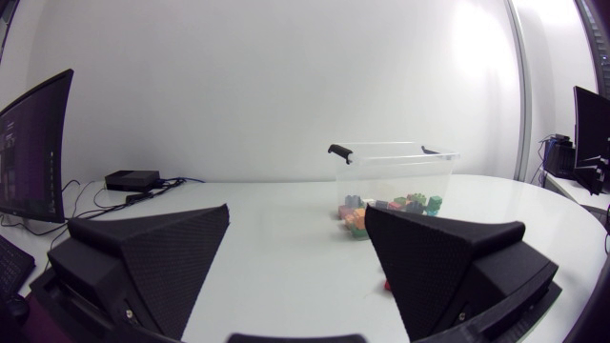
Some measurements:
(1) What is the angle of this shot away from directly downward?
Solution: about 75 deg
